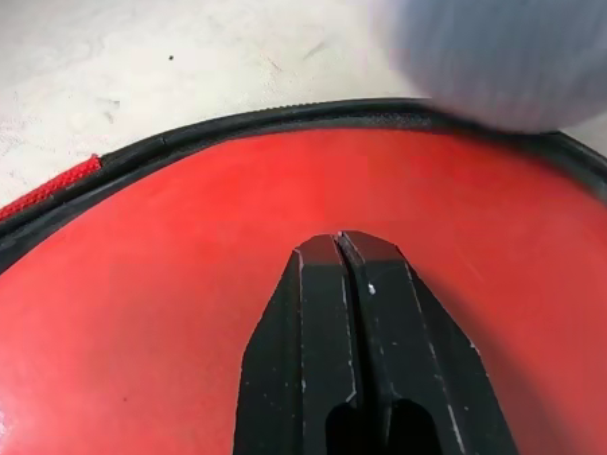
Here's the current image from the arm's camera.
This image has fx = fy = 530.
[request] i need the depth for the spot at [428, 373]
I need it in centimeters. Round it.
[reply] 7 centimeters
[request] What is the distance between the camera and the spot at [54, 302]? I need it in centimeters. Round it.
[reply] 10 centimeters
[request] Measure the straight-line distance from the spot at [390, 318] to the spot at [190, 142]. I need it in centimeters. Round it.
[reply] 8 centimeters
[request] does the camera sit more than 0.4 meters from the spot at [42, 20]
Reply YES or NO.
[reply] NO
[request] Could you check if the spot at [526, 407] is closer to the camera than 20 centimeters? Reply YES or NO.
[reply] YES
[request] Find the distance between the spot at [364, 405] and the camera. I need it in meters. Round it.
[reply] 0.06 meters
